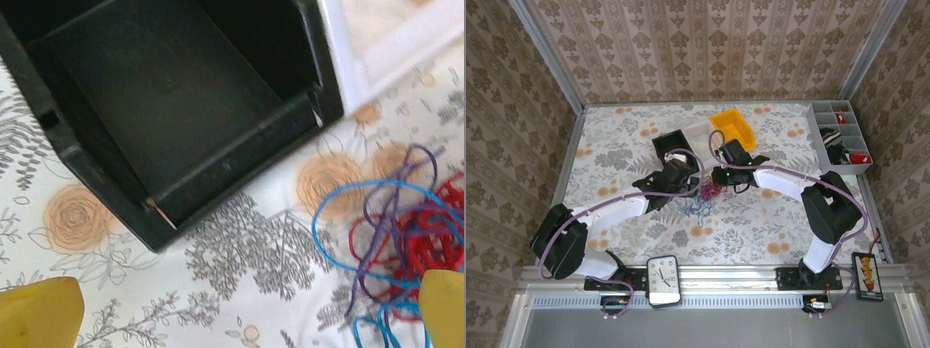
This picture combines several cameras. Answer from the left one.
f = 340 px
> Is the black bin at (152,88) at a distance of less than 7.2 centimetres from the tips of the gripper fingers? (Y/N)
N
